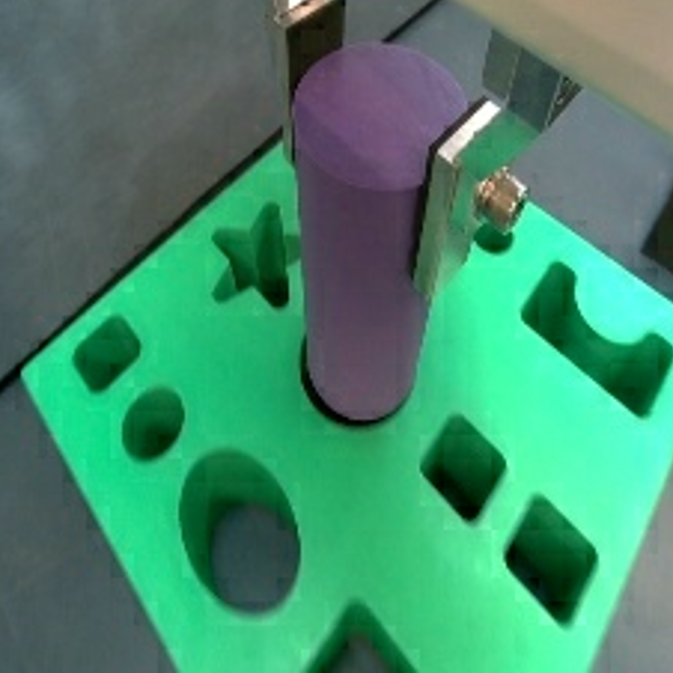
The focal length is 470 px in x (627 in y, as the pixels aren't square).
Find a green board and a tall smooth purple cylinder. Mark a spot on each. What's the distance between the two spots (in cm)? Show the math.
Green board: pixel (498, 519), depth ≈ 17.7 cm
Tall smooth purple cylinder: pixel (367, 117), depth ≈ 12.4 cm
Offset across the image ≈ 11.3 cm
Depth offset = 17.7 - 12.4 = 5.3 cm
Straight-line distance = √(offset across the image² + depth offset²) = √(11.3² + 5.3²) = 12.5 cm
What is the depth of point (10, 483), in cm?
24.0
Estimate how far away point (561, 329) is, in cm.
24.1
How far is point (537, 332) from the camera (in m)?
0.257
